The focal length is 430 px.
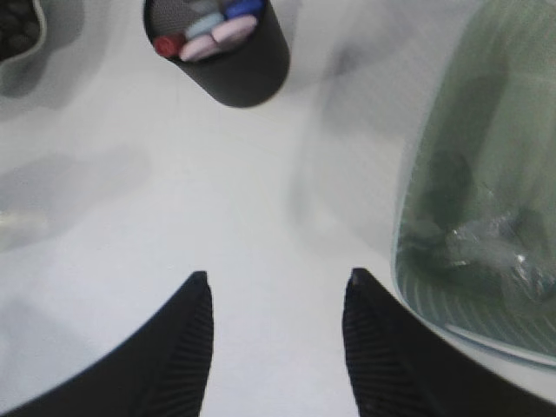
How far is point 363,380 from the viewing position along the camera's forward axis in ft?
0.326

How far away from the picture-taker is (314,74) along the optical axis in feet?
1.177

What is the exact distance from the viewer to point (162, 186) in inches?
14.80

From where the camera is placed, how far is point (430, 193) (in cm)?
28.8

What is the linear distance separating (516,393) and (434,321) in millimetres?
184

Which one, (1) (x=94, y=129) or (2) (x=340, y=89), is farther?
(1) (x=94, y=129)

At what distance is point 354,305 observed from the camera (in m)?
0.104

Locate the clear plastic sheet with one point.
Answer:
(491, 247)

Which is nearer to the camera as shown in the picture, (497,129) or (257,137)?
(497,129)

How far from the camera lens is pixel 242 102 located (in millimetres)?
334

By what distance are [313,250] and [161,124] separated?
0.175m

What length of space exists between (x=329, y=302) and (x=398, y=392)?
0.270 m

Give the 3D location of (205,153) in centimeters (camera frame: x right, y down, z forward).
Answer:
(-6.5, -3.4, 37.1)

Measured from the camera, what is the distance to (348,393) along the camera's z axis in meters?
0.330

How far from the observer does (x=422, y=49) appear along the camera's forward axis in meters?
0.342

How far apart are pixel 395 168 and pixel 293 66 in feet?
0.400

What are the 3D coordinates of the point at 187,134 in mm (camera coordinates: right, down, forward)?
(-82, -51, 376)

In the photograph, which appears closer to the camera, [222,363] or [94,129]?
[222,363]
